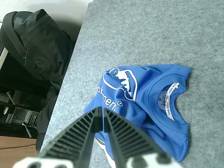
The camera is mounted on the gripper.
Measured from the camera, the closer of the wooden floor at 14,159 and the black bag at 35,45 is the black bag.
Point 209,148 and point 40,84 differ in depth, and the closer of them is point 209,148.
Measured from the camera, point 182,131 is 28.8 cm away.
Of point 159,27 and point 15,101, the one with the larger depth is point 15,101.
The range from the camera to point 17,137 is 131.0 cm.
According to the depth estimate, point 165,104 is 32.5 cm from the camera.
